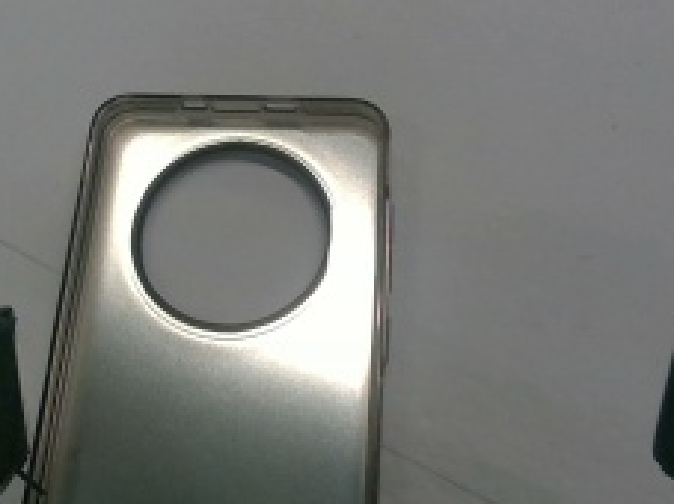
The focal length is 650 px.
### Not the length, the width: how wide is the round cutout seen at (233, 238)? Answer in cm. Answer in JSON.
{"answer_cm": 5.2}

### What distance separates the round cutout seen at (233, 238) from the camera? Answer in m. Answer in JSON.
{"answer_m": 0.174}

